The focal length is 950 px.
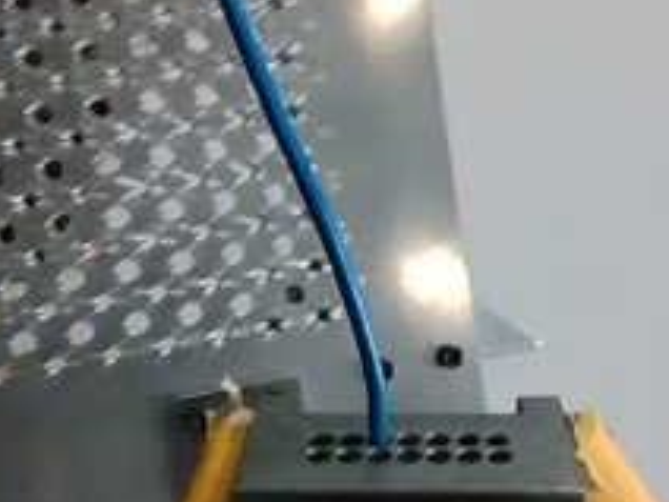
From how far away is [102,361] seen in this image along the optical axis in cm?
35.6

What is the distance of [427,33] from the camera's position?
0.382 metres

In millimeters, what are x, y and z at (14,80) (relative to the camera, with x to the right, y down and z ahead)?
(-114, -60, 352)

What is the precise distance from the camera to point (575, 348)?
0.999 m

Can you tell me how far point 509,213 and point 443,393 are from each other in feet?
2.205

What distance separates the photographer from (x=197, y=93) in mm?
364

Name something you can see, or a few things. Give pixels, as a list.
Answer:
- dark grey connector [411, 484]
- cable [291, 162]

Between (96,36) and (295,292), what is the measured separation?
0.118 metres

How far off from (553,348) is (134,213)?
2.308ft

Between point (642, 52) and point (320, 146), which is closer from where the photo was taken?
point (320, 146)

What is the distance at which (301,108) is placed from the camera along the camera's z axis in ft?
1.219

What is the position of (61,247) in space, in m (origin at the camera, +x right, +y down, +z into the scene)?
(-0.099, -0.001, 0.354)

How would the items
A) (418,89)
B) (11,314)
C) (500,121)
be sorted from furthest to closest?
(500,121) → (418,89) → (11,314)

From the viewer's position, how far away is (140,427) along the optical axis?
35.9 cm

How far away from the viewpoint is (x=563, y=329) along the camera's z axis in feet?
3.300

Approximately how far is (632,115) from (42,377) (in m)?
0.856

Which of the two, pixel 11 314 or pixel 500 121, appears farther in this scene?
pixel 500 121

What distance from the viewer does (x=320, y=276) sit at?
1.222ft
